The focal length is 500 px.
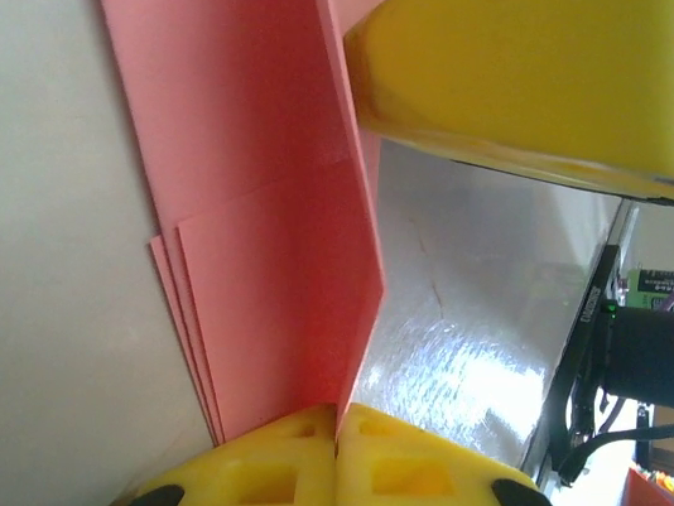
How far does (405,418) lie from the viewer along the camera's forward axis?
0.135 m

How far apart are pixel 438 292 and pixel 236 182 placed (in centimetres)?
8.8

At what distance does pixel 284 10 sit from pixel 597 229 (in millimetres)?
359

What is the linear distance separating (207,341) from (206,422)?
0.014m

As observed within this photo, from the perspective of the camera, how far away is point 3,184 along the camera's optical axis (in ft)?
0.175

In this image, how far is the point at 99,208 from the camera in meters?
0.062

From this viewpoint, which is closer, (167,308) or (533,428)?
(167,308)

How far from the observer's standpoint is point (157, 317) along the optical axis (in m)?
0.070

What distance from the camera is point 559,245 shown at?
0.896 ft

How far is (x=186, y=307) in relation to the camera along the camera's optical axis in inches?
2.88

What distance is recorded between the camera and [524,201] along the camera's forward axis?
21.3 cm

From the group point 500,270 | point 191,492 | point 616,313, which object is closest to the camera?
point 191,492

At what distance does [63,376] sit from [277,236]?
3.7 centimetres

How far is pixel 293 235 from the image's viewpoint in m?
0.084

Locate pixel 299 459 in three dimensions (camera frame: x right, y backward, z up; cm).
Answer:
(-0.5, -7.1, -3.0)

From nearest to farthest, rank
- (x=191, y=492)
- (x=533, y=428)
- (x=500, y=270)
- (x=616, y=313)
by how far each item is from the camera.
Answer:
(x=191, y=492) < (x=500, y=270) < (x=533, y=428) < (x=616, y=313)

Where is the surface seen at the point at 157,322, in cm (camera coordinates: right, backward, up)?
(-2.6, -7.0, -1.0)

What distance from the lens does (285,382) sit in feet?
0.290

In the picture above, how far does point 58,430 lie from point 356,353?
0.166 ft

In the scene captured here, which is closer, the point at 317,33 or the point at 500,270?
the point at 317,33

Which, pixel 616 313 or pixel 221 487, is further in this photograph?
pixel 616 313

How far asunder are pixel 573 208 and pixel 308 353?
255 millimetres

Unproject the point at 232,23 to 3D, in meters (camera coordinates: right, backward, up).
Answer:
(-0.015, -0.070, 0.033)
